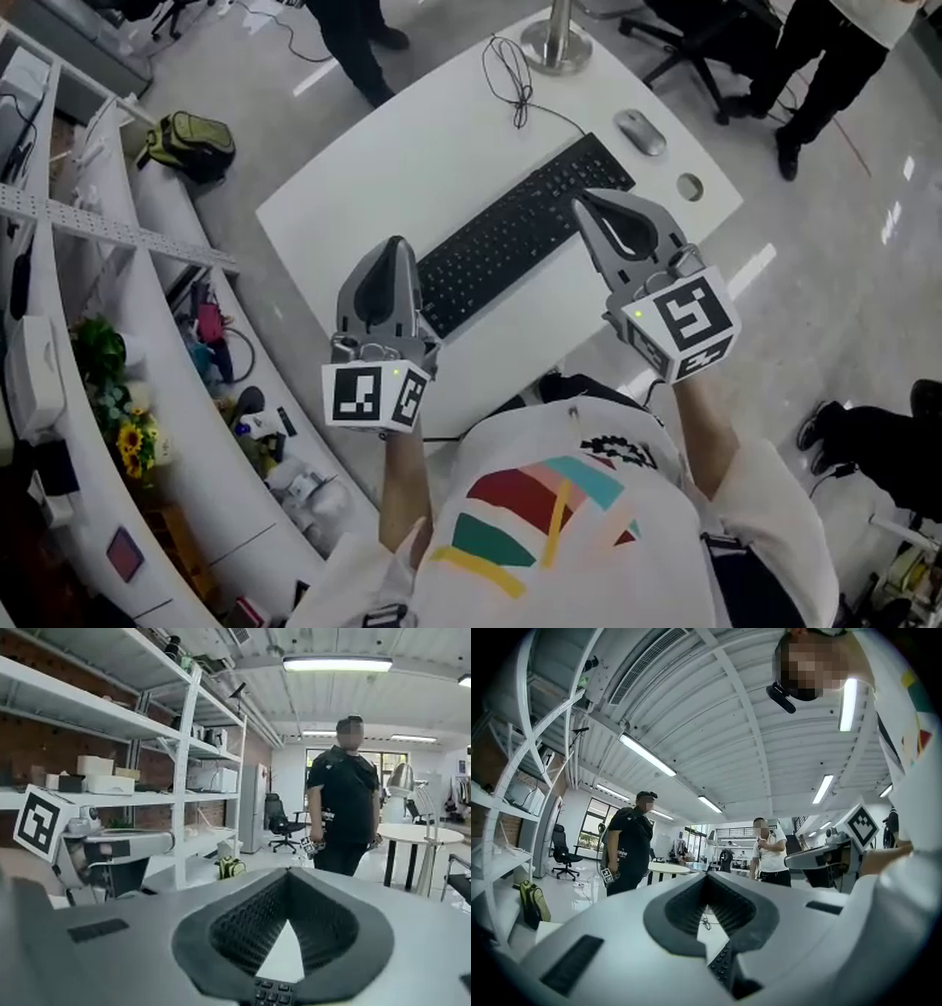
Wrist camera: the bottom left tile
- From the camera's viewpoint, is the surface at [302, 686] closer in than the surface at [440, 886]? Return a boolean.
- false
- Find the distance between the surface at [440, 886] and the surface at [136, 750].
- 3.56 m
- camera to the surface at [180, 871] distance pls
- 1.41 m
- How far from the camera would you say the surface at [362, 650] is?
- 1.27 m
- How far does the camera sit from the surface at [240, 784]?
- 2.18 m
